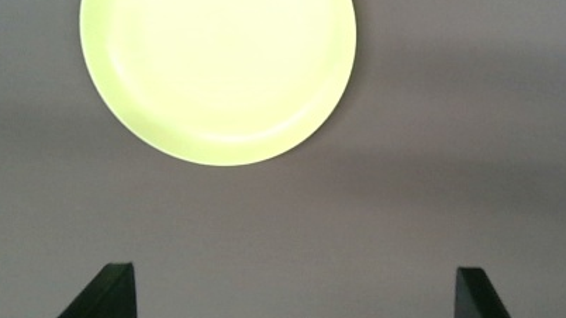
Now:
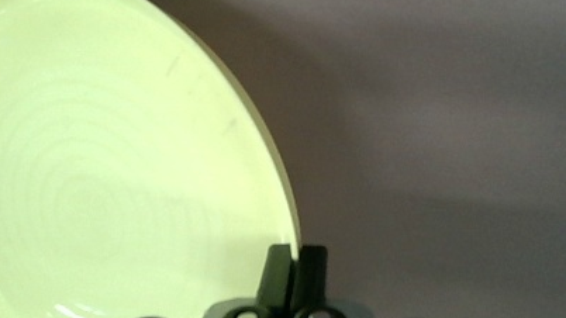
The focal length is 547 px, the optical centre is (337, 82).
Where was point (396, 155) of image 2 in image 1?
out of view
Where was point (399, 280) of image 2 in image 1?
[394, 62]
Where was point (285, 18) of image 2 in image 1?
out of view
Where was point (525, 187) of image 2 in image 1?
out of view
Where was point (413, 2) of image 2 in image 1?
out of view
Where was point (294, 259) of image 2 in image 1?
on the gripper
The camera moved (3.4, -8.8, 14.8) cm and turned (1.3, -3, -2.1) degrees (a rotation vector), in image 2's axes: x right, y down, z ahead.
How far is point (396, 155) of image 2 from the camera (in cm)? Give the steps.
In image 1: out of view, so can't triangulate
Depth ≈ 22.3 cm
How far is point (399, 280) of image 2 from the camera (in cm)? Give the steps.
In image 1: (394, 62)
Lens distortion: small
Corrected for the turn = (394, 62) rotated by (-1.3, 3, 2.1) degrees = (424, 77)
Disparity in y = 77 - 280 = -203 px
Pixels from centre = 77 - 82 = -5 px
Depth = (focal length · move down - pixels from centre · move ahead) / disparity = (547 · (-8.8) - (-5) · 14.8) / (-203) = (-4813.6 - (-74)) / (-203) = -4739.6 / (-203) = 23.3 cm
